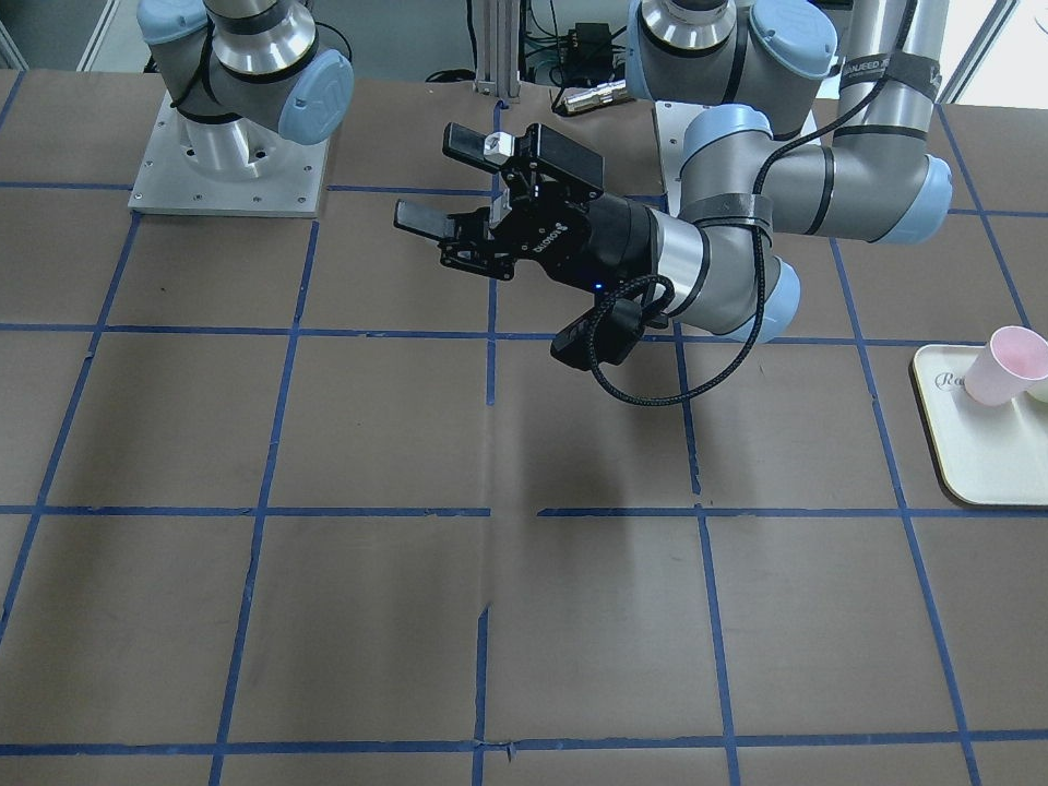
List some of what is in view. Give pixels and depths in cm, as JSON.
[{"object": "pink plastic cup", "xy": [1013, 359], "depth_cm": 93.3}, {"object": "silver aluminium frame post", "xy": [498, 38], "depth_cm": 111.1}, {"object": "cream plastic tray", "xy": [1005, 453], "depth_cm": 91.3}]
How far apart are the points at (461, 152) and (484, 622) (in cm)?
50.3
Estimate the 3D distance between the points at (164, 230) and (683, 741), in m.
0.915
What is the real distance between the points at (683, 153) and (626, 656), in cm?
49.5
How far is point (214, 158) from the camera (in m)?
1.039
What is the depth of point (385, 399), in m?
0.915
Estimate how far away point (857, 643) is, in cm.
79.9
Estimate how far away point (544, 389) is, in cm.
93.5
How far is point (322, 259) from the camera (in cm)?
102.3
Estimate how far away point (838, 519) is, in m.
0.866
